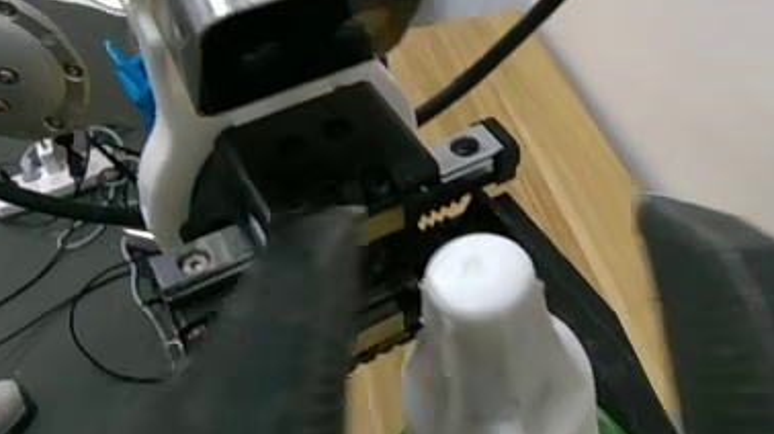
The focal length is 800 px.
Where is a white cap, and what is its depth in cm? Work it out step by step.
Pixel: (500, 402)
Opposite edges: (405, 392), (593, 378)
Size in the image = √((593 − 405)² + (392 − 378)²) = 189 px
Physical size ≈ 2.9 cm
Depth = focal length × physical size ÷ size in the image = 800 × 2.9 ÷ 189 = 12.3 cm
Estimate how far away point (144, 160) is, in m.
0.168
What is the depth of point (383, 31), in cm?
14.2
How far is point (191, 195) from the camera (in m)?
0.163
